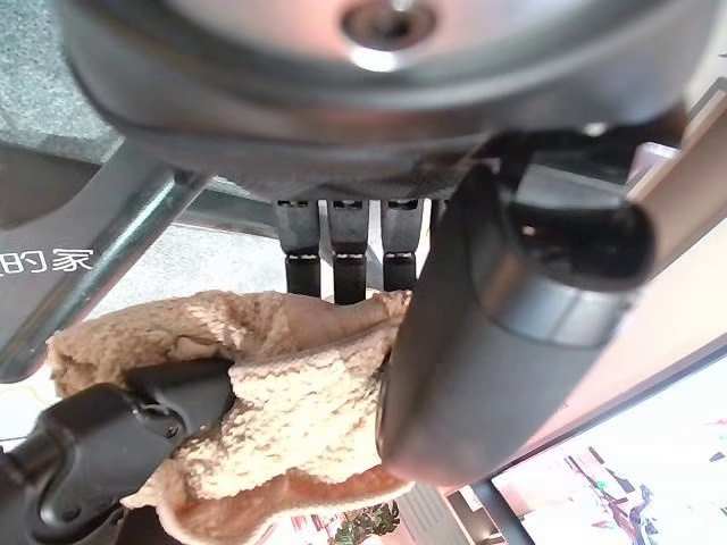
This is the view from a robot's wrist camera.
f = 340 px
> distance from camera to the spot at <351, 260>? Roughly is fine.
about 0.15 metres
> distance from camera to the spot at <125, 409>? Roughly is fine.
about 0.10 metres
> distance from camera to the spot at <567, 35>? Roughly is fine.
about 0.04 metres
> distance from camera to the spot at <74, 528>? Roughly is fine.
about 0.09 metres
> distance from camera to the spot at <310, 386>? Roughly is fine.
about 0.11 metres
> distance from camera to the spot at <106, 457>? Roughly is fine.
about 0.10 metres
